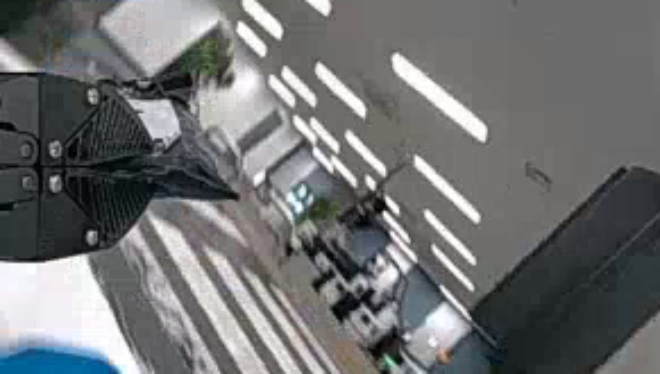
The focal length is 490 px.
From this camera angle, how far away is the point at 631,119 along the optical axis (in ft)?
9.37

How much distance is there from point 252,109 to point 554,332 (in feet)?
22.60

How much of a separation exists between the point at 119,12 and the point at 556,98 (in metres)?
6.52

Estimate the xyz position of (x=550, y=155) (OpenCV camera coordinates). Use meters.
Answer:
(1.709, -0.252, 3.901)

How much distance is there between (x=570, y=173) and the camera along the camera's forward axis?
3834 mm

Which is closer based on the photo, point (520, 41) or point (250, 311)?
point (520, 41)

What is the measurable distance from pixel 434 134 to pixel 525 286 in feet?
14.01

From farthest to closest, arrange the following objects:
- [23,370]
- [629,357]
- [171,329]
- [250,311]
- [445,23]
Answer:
[250,311], [445,23], [171,329], [629,357], [23,370]

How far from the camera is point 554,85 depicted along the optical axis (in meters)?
3.19

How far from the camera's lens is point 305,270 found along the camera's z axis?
7.55 meters

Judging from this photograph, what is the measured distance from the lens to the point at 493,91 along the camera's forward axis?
12.842ft

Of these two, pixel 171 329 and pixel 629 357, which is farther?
pixel 171 329

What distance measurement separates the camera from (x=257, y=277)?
5832mm

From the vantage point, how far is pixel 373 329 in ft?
29.79

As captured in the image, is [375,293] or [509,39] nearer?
[509,39]

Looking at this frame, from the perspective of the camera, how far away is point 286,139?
25.960 feet

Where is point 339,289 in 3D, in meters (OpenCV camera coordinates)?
(0.150, 1.811, 8.897)

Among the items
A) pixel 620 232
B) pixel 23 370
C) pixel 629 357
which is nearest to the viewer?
pixel 23 370

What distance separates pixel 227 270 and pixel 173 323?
6.684 feet

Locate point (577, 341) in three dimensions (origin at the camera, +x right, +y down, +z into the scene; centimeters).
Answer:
(69.1, 43.1, 142.9)

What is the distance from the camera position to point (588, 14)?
8.353 ft

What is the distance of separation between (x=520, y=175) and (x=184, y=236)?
121.65 inches

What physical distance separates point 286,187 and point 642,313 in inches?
261.56
